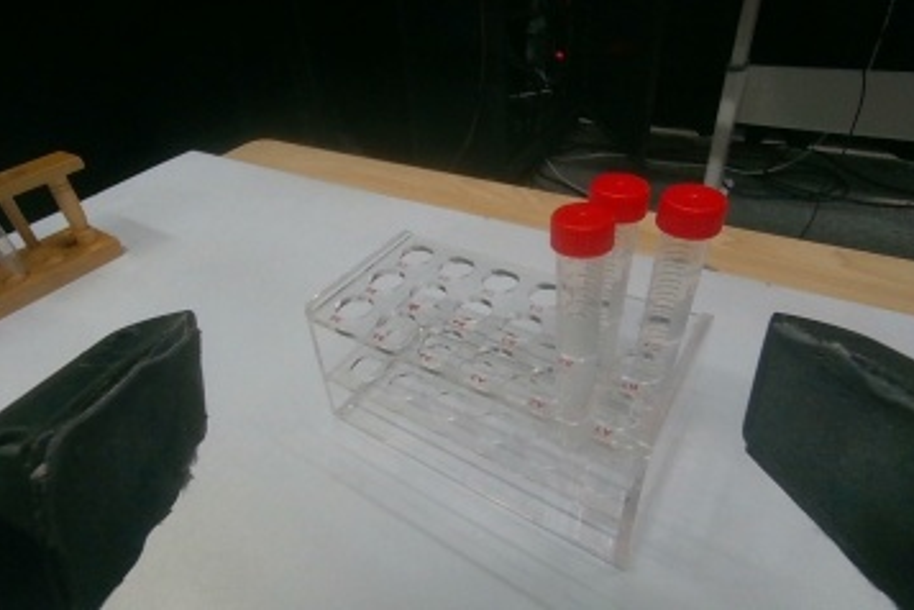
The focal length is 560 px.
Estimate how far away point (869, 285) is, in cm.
36.0
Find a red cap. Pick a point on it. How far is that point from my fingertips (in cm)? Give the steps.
Where the fingertips would meet: pixel (460, 333), depth ≈ 11.2 cm
Red cap: pixel (695, 203), depth ≈ 18.1 cm
Forward = object depth − fingertip depth = 18.1 − 11.2 = 6.9 cm
Right of the fingertips ≈ 8.2 cm
Down from the fingertips ≈ -3.8 cm
Straight-line distance = √(forward² + right² + down²) = √(6.9² + 8.2² + (-3.8)²) = 11.4 cm
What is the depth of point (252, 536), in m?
0.243
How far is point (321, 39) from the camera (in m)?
1.509
